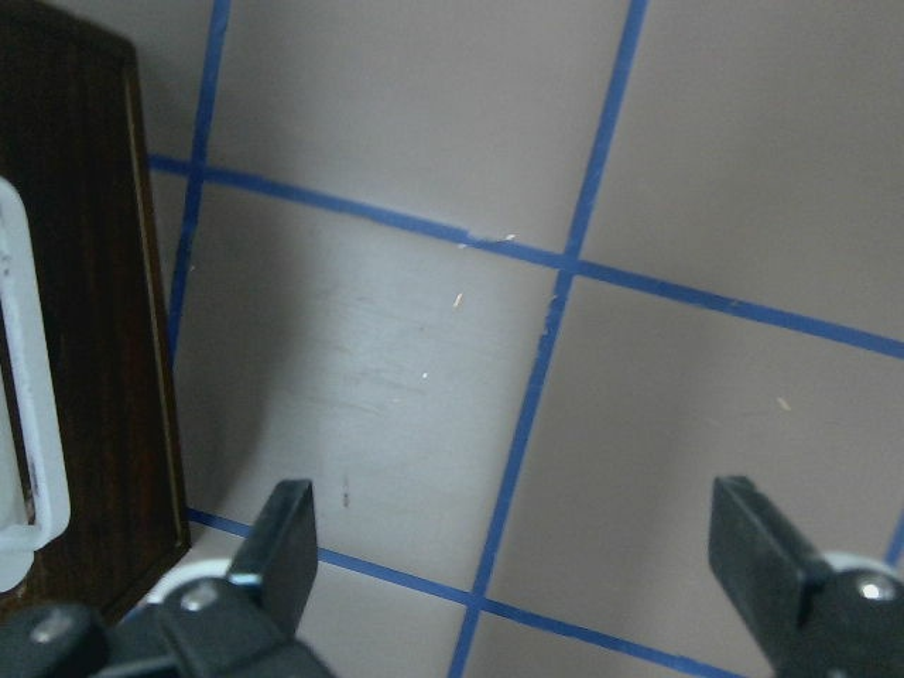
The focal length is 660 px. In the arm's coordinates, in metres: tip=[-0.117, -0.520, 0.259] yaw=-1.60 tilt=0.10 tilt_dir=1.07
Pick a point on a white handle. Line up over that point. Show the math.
White handle: pixel (20, 300)
Going straight down, the gripper lands at: (529, 332)
Error right in the picture ~ -0.201 m
Error up in the picture ~ 0.039 m
Picture right, in the arm's axes = (cos(yaw), sin(yaw)) = (cos(-1.60), sin(-1.60)) = (-0.029, -1.000)
Picture up, in the arm's axes = (-sin(yaw), cos(yaw)) = (1.000, -0.029)
Move = error right * picture right + error up * picture up = -0.201 * (-0.029, -1.000) + 0.039 * (1.000, -0.029) = (0.045, 0.200) m
Target = tip + move = (-0.117, -0.520) + (0.045, 0.200) = (-0.072, -0.320) m
Distance to move = sqrt(0.045**2 + 0.200**2) = 0.205 m
Lined up before moving (within 0.02 m)? 0.205 >= 0.02, so no
